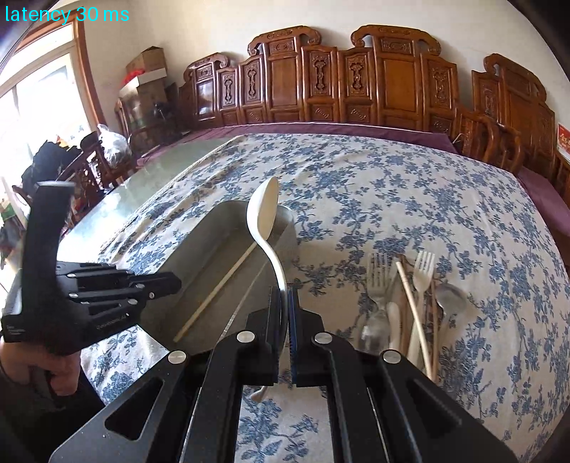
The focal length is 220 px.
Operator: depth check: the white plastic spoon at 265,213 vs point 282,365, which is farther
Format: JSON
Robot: {"result": "point 282,365"}
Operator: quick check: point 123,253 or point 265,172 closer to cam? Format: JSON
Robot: {"result": "point 123,253"}
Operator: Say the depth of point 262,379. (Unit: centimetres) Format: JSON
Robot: {"result_cm": 6.7}
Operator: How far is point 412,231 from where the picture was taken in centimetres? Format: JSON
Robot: {"result_cm": 28.2}
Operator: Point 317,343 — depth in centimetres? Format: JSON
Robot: {"result_cm": 7.6}
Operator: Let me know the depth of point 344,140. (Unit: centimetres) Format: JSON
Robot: {"result_cm": 57.4}
